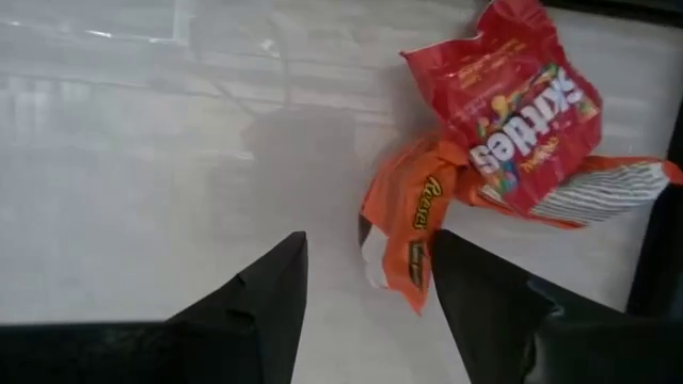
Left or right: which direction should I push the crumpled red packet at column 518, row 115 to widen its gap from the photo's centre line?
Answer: right
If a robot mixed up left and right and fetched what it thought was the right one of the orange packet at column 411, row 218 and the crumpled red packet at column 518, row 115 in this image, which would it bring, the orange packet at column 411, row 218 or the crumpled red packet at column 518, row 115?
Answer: the orange packet
